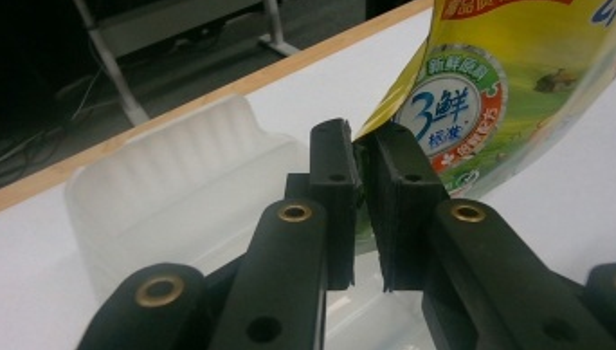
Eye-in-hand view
In this picture, how far from the camera is the tub at (175, 172)? A rough figure will do.
0.28 meters
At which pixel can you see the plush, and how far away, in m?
not in this picture
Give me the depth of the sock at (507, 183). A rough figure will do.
can't see any sock
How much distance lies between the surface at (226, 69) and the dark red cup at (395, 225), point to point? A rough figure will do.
not in the image
Locate the pouch and estimate the distance from the camera (m).
(526, 65), 0.10 meters
